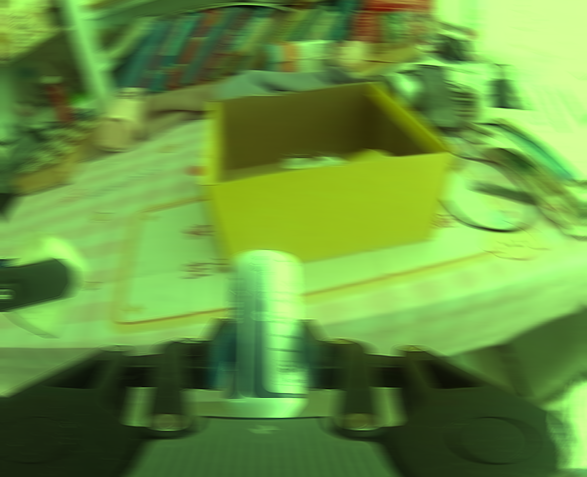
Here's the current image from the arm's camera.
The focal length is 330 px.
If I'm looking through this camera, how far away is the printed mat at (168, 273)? 36.1cm
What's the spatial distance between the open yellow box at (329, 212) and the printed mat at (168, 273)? 19.7cm
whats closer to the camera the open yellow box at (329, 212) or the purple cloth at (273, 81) the open yellow box
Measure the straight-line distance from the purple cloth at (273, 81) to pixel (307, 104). 28.7cm
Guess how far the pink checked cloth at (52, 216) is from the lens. 47.2cm
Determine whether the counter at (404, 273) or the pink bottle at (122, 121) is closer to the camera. the counter
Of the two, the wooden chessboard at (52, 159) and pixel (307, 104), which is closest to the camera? pixel (307, 104)
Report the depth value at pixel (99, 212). 46.1cm
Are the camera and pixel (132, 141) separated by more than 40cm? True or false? true
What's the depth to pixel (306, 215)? 31.5cm
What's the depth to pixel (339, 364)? 9.5cm
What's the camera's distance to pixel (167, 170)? 53.1cm
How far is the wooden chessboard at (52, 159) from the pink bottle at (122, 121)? 17.5cm
